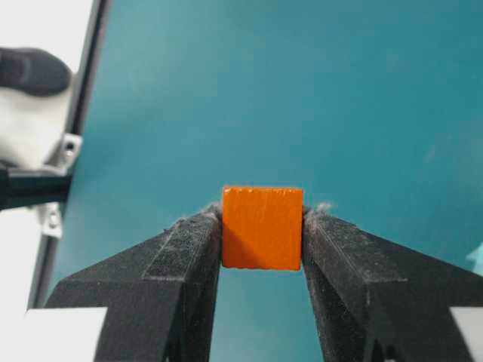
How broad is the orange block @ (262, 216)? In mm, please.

My estimate is 22 mm.

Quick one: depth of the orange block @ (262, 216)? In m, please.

That's 0.138 m.

